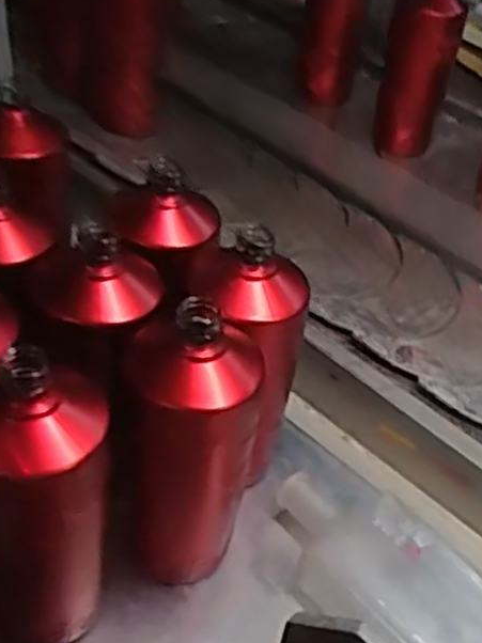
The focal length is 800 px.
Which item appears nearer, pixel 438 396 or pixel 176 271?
pixel 176 271

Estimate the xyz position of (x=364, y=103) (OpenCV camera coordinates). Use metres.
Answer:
(0.166, -0.290, 1.075)

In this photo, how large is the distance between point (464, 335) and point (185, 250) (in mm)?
335

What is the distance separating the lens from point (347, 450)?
2.366 ft

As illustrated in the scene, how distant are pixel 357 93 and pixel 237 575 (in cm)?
70.7

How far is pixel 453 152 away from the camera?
3.390 ft

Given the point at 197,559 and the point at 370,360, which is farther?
the point at 370,360

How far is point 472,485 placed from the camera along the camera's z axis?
0.639 meters

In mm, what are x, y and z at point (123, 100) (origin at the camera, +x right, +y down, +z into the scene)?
(-142, -268, 1005)

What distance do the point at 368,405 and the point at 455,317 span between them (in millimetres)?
153

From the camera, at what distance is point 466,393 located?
701mm

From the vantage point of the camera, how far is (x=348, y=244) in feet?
2.818

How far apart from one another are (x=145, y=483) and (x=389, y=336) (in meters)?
0.316

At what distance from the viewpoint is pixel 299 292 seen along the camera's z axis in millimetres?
539

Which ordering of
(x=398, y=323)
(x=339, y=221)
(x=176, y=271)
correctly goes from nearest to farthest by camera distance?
(x=176, y=271) → (x=398, y=323) → (x=339, y=221)

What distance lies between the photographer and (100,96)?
1.021 metres

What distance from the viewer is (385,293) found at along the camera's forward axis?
31.23 inches

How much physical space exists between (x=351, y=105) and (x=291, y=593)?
2.366 ft

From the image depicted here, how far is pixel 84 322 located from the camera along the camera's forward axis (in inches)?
19.48

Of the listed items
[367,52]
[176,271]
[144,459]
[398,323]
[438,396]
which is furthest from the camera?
[367,52]

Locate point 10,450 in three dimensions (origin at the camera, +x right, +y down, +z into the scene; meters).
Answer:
(-0.112, 0.063, 0.397)

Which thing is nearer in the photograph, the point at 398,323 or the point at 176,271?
the point at 176,271

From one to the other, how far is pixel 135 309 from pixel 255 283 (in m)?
0.078
